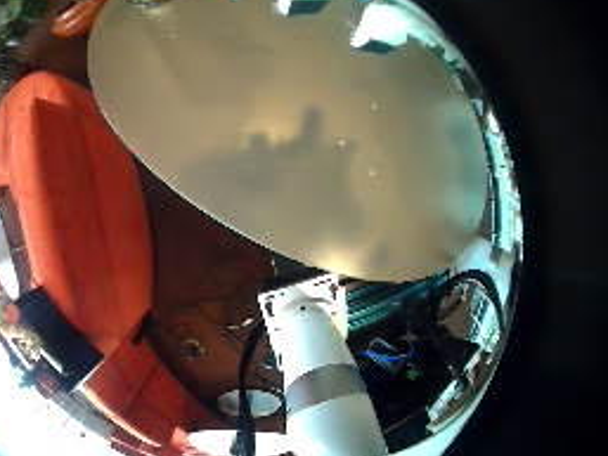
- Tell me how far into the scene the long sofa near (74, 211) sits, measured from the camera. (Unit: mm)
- 218 mm
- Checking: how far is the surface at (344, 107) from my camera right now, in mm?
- 187 mm
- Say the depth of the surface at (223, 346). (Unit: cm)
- 99.0 cm
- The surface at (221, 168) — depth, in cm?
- 15.8 cm
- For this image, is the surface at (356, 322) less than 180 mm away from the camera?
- no
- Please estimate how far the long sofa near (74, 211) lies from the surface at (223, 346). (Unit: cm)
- 120.3 cm
